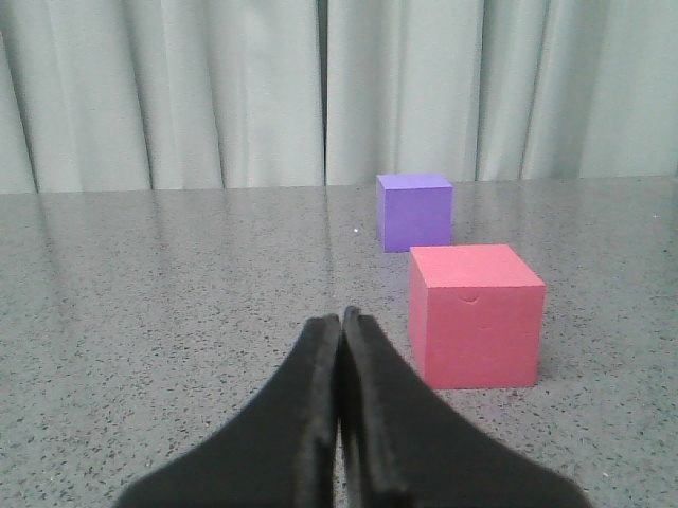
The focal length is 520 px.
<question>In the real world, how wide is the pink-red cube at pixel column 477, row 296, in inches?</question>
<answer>Approximately 2.9 inches.</answer>
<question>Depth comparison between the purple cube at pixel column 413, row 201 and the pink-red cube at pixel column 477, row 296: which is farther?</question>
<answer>That would be the purple cube.</answer>
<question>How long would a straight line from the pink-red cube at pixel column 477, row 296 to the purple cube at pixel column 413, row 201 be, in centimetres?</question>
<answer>I get 20.8 centimetres.</answer>
